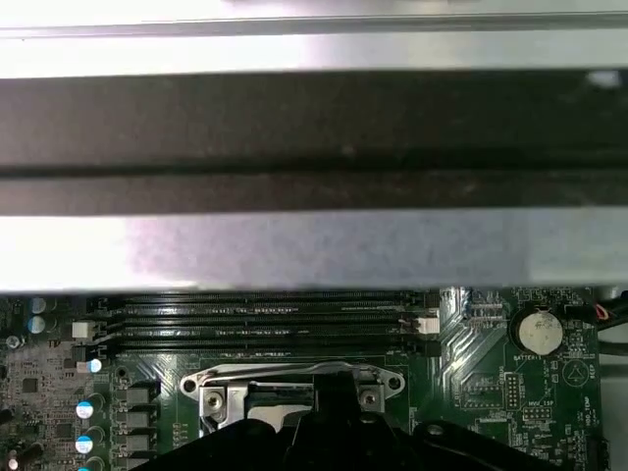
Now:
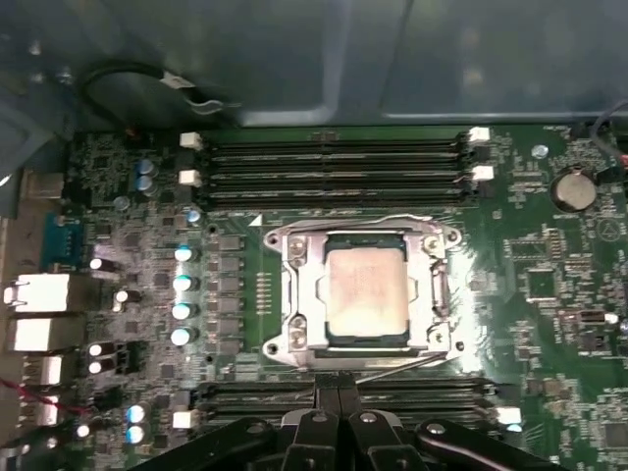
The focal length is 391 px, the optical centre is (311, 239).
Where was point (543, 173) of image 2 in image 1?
[504, 305]
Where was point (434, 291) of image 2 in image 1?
hidden
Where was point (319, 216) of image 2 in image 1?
[242, 358]
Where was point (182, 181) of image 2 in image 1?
[74, 335]
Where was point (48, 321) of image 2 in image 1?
out of view
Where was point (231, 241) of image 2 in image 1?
[139, 395]
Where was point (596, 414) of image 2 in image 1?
out of view
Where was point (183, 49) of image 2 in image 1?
hidden
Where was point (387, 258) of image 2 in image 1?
hidden
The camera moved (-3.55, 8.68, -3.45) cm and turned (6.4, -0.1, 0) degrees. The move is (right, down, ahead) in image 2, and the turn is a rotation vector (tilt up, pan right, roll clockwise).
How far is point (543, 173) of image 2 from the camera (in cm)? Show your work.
In image 1: (504, 305)
Lens distortion: small
With the camera's turn undone = (504, 305) rotated by (-6.4, 0.1, 0) degrees = (510, 351)
Disparity in y = 351 - 173 = 178 px
Pixels from centre = 351 - 239 = 112 px
Depth = (focal length · move down - pixels from centre · move ahead) / disparity = (391 · 8.68 - 112 · (-3.45)) / 178 = (3393.88 - (-386.4)) / 178 = 3780.28 / 178 = 21.2 cm
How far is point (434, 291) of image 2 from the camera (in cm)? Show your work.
In image 1: hidden, so can't triangulate
Depth by eye ≈ 19.4 cm
